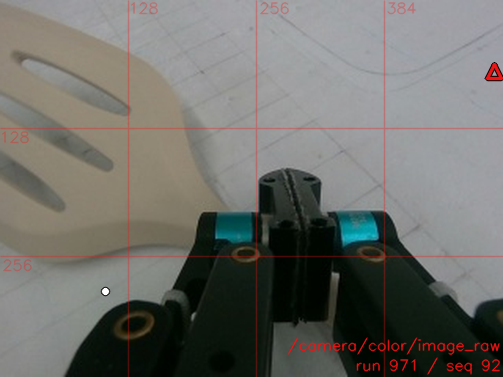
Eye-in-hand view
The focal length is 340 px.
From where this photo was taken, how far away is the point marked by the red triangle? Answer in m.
around 0.148 m
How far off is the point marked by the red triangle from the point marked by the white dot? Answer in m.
around 0.180 m
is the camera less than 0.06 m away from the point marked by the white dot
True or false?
false
